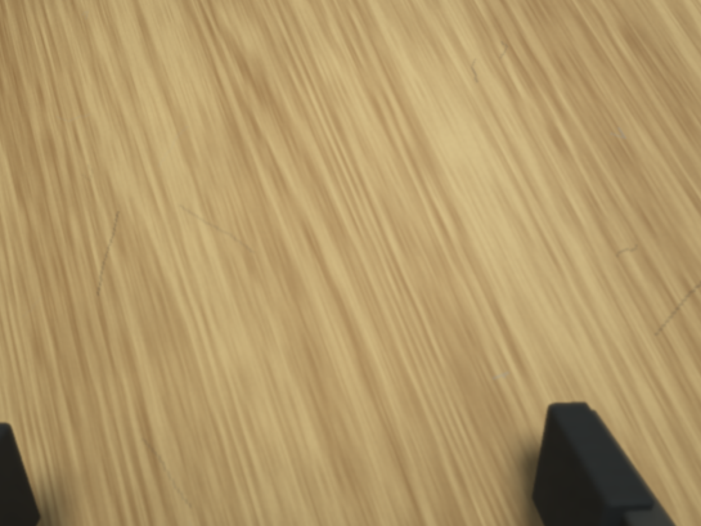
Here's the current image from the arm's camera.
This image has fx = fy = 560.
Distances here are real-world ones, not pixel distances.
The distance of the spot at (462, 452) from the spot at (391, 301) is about 0.030 m.
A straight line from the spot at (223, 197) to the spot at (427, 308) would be 0.049 m long.
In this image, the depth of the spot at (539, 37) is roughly 0.122 m.
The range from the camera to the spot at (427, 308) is 0.109 m.
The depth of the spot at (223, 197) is 0.120 m.
